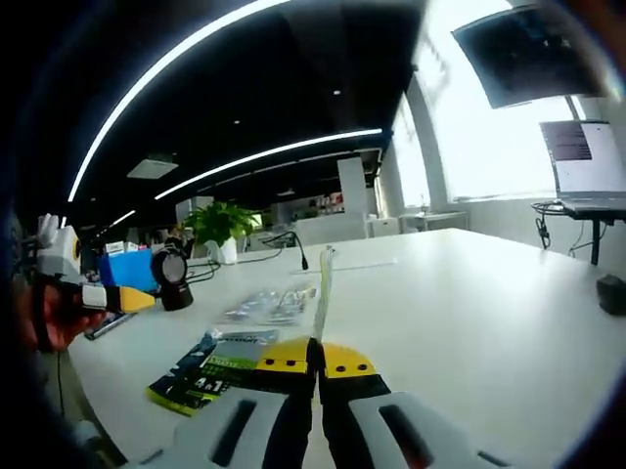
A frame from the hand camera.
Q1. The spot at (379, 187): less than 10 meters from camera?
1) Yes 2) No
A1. 1

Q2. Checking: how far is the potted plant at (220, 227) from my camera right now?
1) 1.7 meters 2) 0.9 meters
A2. 2

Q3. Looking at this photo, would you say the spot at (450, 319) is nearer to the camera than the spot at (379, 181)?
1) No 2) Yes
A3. 2

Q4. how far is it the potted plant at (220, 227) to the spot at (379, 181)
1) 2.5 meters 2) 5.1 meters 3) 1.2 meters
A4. 2

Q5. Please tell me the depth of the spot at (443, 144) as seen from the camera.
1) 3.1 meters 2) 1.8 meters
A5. 2

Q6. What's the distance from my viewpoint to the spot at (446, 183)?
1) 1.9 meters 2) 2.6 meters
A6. 1

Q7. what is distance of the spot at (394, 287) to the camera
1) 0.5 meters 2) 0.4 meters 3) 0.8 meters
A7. 2

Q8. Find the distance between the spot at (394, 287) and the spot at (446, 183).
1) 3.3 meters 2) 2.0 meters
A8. 2

